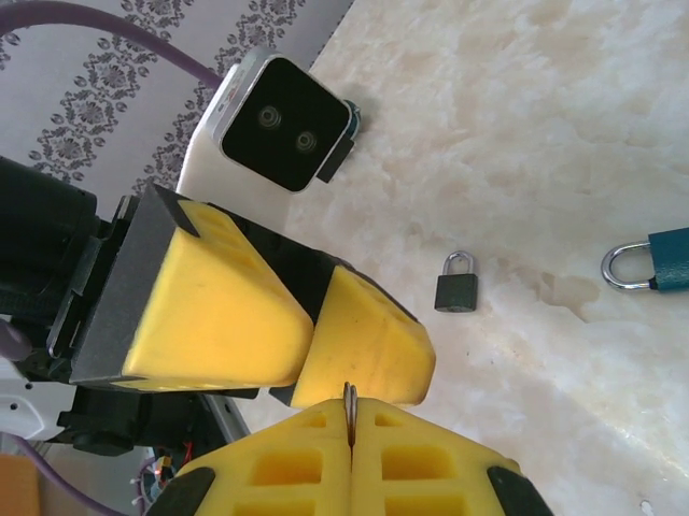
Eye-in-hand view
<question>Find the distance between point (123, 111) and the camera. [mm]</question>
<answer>607</answer>
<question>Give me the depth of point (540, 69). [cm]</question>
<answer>37.2</answer>
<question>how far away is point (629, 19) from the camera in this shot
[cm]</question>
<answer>33.4</answer>
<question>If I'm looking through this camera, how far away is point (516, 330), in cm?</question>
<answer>30.0</answer>
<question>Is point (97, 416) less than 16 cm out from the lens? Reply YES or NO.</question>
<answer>NO</answer>
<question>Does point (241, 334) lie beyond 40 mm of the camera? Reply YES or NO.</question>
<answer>YES</answer>
